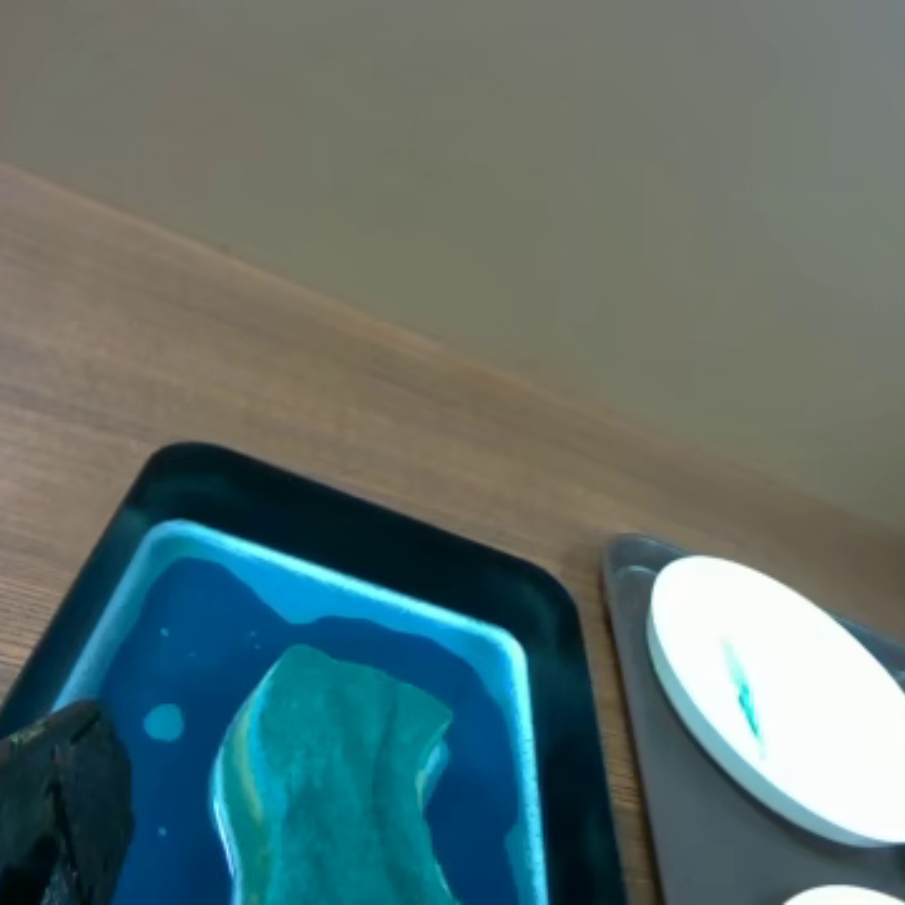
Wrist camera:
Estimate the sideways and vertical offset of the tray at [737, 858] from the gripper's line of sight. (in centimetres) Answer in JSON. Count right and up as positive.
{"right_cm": 8.6, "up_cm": -23.2}
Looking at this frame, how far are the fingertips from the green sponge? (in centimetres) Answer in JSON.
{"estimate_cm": 17.6}
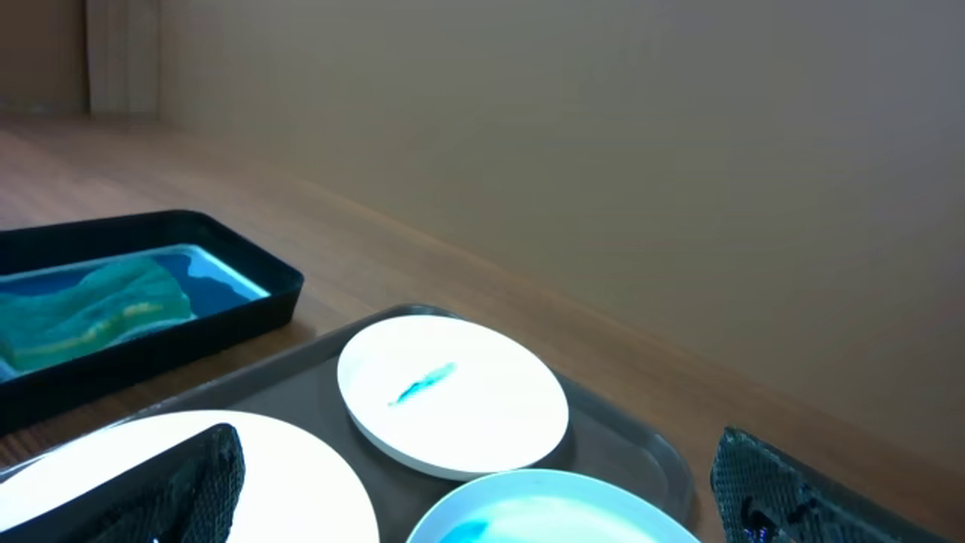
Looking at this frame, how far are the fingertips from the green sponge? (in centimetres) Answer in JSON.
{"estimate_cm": 36.8}
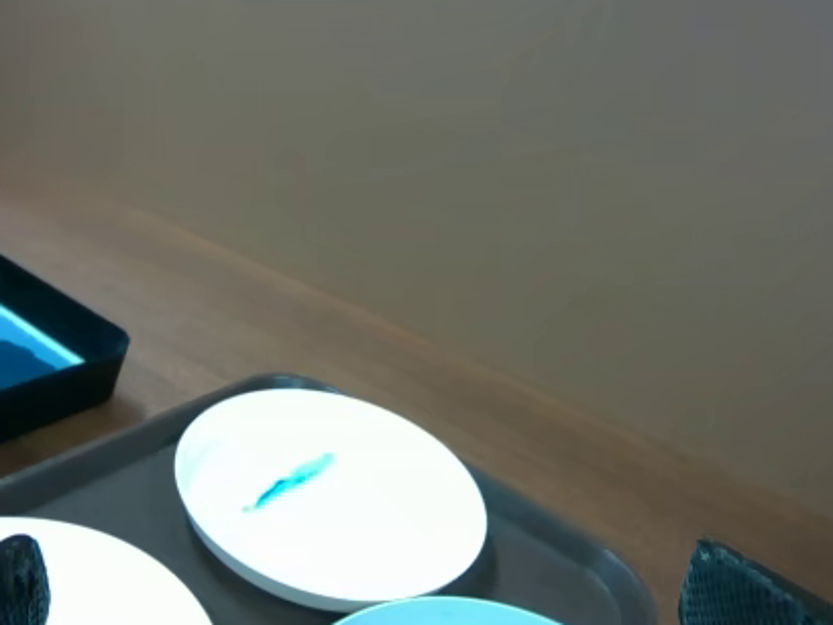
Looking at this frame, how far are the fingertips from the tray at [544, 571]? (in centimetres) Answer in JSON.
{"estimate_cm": 33.8}
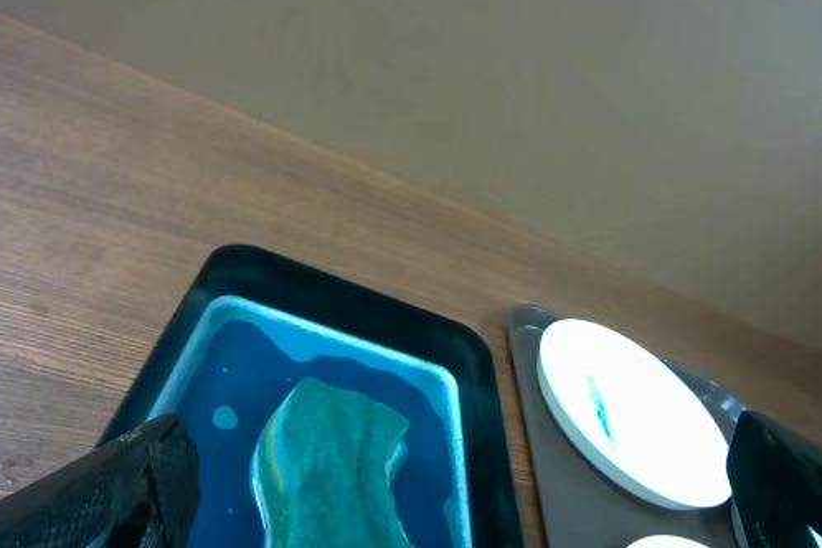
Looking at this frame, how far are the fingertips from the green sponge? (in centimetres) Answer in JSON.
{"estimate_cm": 17.9}
